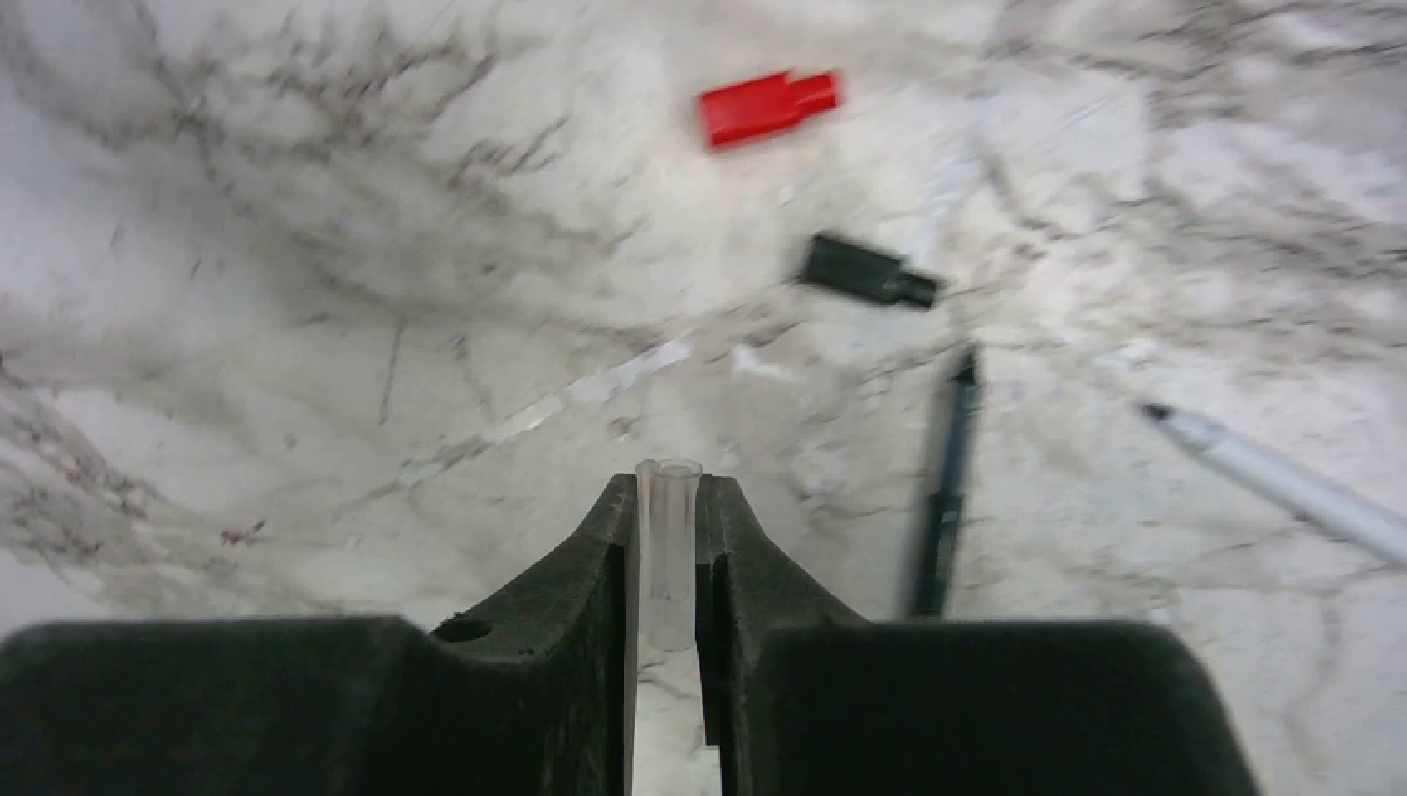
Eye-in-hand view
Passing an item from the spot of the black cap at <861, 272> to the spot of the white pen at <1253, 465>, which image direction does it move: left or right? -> right
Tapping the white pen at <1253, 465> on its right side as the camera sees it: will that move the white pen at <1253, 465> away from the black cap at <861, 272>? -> no
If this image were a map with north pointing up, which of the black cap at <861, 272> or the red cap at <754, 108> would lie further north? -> the red cap
